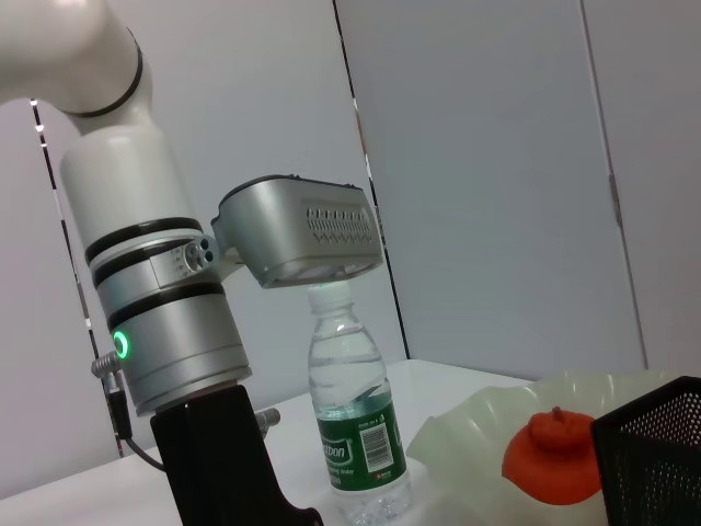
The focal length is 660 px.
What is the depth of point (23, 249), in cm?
77.3
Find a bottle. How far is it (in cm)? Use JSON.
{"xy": [348, 384], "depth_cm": 48.5}
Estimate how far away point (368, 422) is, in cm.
48.4
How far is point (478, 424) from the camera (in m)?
0.536
